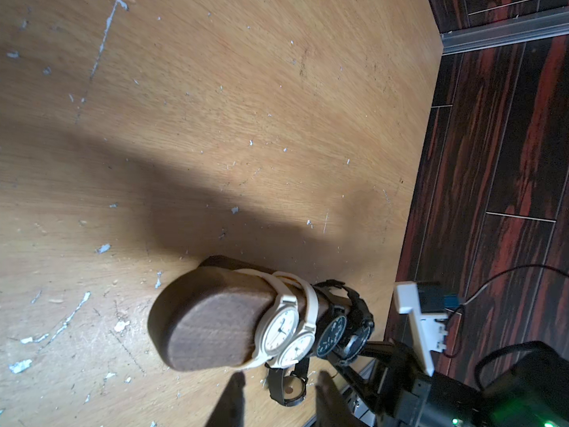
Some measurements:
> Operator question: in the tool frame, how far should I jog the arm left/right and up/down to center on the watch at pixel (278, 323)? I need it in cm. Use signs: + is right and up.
(0.2, -3.0)
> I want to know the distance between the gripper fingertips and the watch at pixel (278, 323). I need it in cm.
6.5
